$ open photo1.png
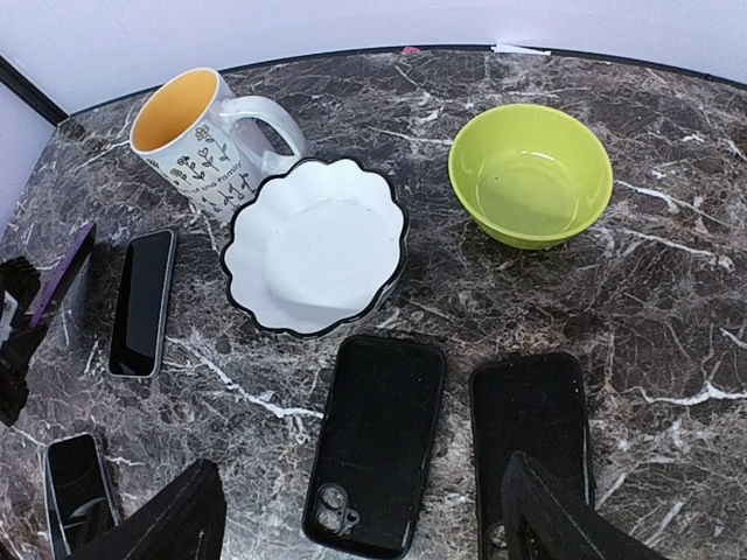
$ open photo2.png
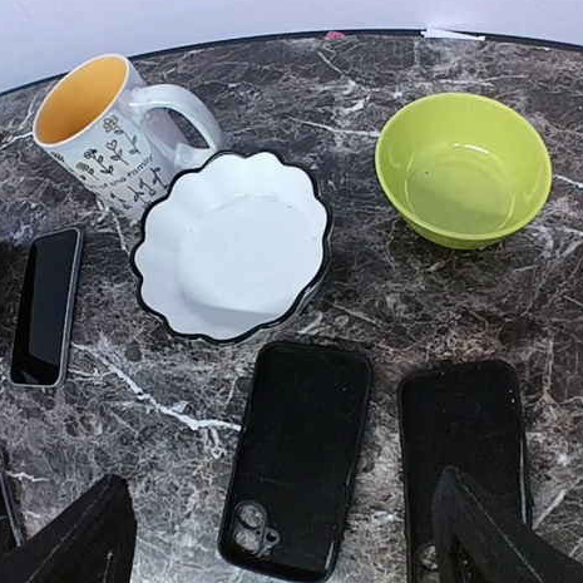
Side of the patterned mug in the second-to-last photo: left.
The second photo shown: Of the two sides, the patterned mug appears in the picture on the left.
